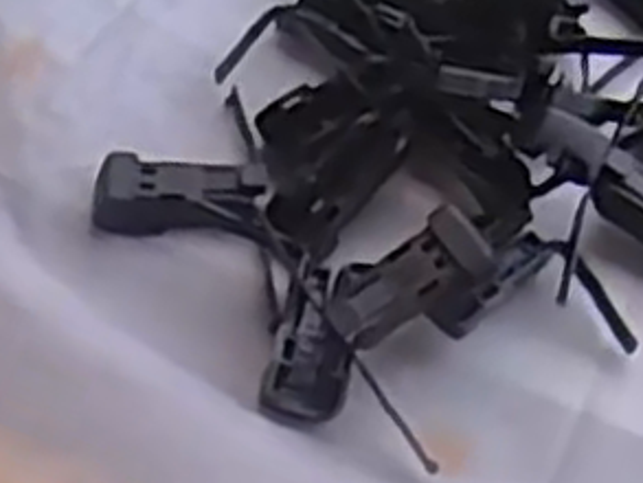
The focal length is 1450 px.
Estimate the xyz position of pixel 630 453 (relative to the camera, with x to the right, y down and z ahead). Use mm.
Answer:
(80, 55, 381)

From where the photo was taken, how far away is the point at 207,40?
457 mm

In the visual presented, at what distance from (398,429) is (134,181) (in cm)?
10.3

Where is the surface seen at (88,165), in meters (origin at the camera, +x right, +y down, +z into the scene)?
(-0.068, -0.022, 0.422)

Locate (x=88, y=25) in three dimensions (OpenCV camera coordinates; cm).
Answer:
(-7.3, -6.8, 45.4)

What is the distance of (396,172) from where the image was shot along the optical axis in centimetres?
41.9

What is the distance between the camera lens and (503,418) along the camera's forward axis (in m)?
0.38

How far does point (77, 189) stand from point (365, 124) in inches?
3.34

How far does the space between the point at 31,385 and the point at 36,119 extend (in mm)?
96

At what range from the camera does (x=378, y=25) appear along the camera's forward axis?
1.440 ft

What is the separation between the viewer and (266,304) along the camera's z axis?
0.41 metres

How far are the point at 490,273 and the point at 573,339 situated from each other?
3.4 centimetres

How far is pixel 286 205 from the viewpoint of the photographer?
410 millimetres

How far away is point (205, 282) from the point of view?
1.352 feet

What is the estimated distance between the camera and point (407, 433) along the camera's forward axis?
0.38 metres

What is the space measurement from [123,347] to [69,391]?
0.85 inches

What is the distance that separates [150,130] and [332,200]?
6.4 cm

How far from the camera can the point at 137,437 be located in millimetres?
356
